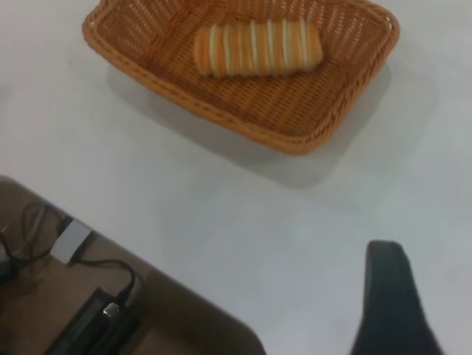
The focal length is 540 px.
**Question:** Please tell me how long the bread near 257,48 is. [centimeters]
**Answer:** About 14.2 centimetres.

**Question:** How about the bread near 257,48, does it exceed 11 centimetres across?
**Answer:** Nope.

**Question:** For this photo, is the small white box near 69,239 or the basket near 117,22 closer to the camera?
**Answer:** The basket.

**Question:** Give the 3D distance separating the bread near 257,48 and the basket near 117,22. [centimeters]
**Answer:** About 15.6 centimetres.

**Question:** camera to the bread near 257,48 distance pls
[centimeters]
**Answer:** About 60.0 centimetres.

